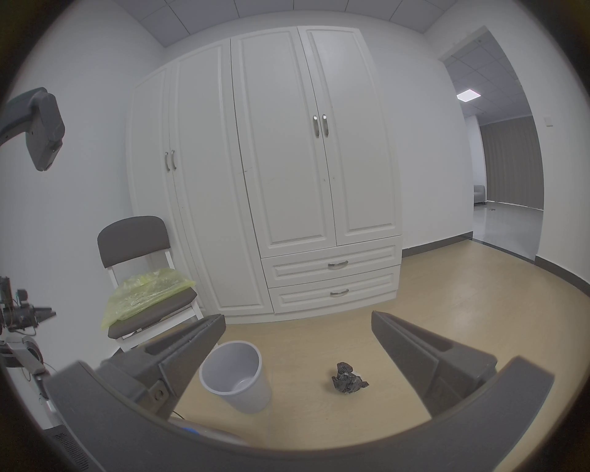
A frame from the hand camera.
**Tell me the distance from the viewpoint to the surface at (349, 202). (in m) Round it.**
0.76 metres

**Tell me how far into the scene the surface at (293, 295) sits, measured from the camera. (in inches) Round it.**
34 inches

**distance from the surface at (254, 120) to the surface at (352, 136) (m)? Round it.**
0.47 metres

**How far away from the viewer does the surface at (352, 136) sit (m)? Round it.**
0.67 metres

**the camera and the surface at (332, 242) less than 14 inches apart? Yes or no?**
No

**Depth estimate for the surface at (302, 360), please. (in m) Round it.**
0.64 metres

